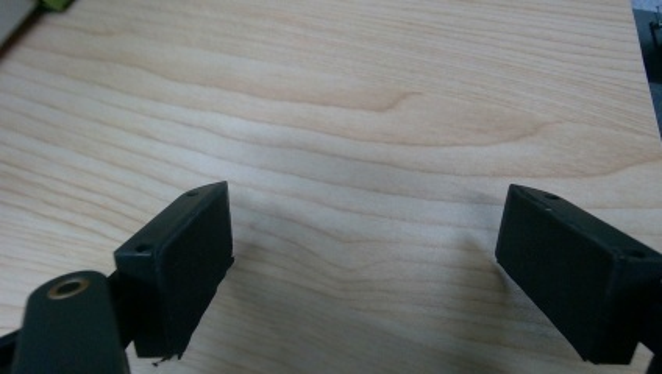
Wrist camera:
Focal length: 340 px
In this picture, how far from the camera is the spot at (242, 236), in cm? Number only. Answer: 11
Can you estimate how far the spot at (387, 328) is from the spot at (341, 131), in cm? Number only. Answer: 7
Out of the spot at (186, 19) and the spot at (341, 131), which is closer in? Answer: spot at (341, 131)
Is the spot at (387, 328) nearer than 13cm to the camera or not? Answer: Yes.
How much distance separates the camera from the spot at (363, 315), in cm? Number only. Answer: 10
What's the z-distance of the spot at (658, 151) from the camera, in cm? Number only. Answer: 12
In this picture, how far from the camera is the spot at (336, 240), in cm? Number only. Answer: 11
